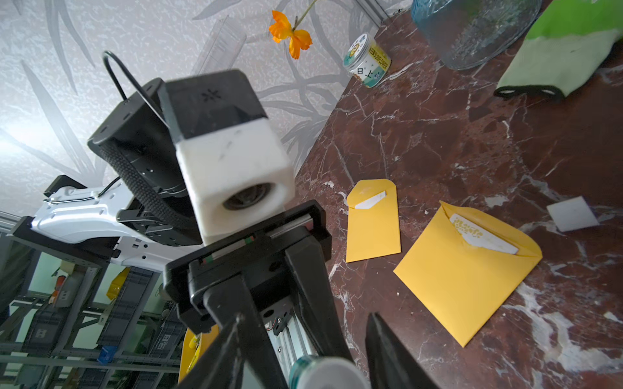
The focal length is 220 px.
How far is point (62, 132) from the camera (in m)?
0.593
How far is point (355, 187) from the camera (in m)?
0.427
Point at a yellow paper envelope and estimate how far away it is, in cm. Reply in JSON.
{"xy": [461, 278], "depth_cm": 24.7}
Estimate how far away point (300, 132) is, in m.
0.770
